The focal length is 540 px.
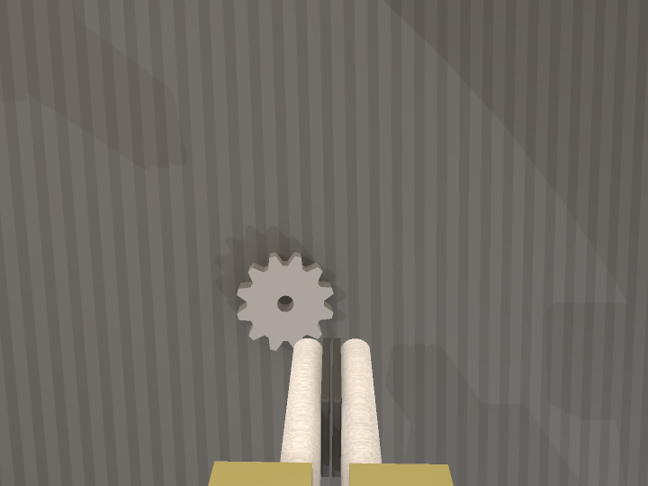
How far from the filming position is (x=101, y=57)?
0.209 metres

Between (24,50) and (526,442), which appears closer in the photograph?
(24,50)

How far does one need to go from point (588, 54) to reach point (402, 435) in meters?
0.181

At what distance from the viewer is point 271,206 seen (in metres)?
0.221

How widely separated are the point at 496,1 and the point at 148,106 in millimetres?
147

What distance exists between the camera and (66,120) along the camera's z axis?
0.692 ft

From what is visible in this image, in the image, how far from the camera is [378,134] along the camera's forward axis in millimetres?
221

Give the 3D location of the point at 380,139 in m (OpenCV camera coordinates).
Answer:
(0.023, -0.043, 0.221)

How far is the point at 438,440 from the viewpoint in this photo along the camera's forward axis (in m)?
0.239

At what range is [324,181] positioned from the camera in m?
0.222

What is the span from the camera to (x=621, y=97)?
0.227 metres

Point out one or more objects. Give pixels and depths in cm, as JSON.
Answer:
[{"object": "gear", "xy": [280, 314], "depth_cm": 21.4}]

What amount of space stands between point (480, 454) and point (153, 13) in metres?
0.232

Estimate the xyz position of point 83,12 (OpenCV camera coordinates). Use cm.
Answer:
(-9.3, -8.9, 20.7)

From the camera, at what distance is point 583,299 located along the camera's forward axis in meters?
0.236

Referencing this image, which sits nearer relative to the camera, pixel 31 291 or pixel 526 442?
pixel 31 291

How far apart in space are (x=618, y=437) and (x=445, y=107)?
6.69 inches
